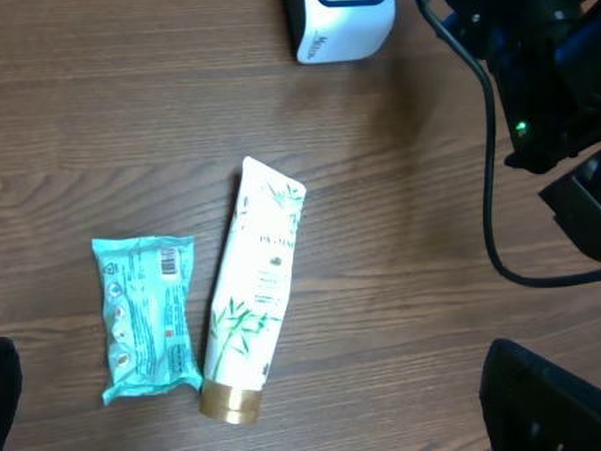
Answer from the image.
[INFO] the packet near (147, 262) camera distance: 368 mm
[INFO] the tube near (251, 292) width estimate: 59 mm
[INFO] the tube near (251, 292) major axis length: 203 mm
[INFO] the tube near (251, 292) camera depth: 361 mm
